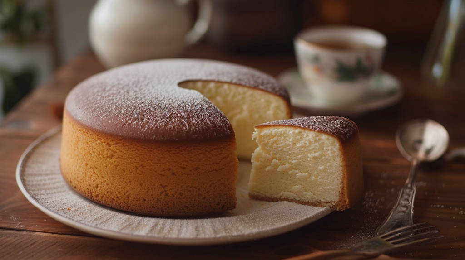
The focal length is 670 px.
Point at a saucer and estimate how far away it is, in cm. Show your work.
Pixel: (370, 102)
Opposite edges: (289, 93), (402, 96)
Size in pixels = sqrt((402 - 289)^2 + (96 - 93)^2) = 113 px
Real size ≈ 12.5 cm
Distance from the camera = focal length * real size / size in pixels = 670 * 12.5 / 113 = 74.1 cm
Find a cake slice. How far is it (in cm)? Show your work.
Pixel: (308, 162)
Opposite edges: (252, 160), (361, 164)
Size in pixels = sqrt((361 - 252)^2 + (164 - 160)^2) = 109 px
Real size ≈ 8.7 cm
Distance from the camera = focal length * real size / size in pixels = 670 * 8.7 / 109 = 53.5 cm
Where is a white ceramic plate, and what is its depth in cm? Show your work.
Pixel: (149, 227)
Opposite edges: (18, 183), (328, 214)
Size in pixels = sqrt((328 - 18)^2 + (214 - 183)^2) = 312 px
Real size ≈ 23.3 cm
Distance from the camera = focal length * real size / size in pixels = 670 * 23.3 / 312 = 50.0 cm
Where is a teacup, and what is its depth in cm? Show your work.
Pixel: (339, 61)
Opposite edges: (298, 66), (383, 55)
Size in pixels = sqrt((383 - 298)^2 + (66 - 55)^2) = 86 px
Real size ≈ 9.3 cm
Distance from the camera = focal length * real size / size in pixels = 670 * 9.3 / 86 = 72.5 cm
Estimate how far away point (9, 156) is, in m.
0.623
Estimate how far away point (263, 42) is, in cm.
90.5
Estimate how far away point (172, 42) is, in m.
0.809
